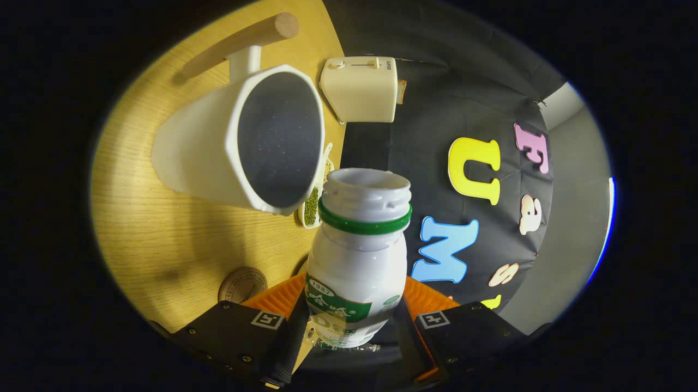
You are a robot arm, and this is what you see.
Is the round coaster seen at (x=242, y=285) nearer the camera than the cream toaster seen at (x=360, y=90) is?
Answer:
Yep
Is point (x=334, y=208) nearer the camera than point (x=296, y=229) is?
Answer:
Yep
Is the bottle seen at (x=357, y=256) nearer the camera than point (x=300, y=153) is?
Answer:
Yep
